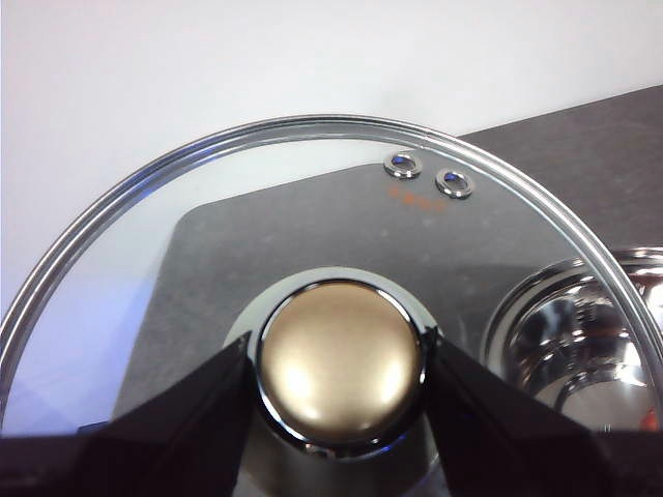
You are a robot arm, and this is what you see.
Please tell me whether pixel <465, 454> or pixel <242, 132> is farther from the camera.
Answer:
pixel <242, 132>
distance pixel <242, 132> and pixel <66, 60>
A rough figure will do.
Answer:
66 centimetres
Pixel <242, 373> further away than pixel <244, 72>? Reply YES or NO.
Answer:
NO
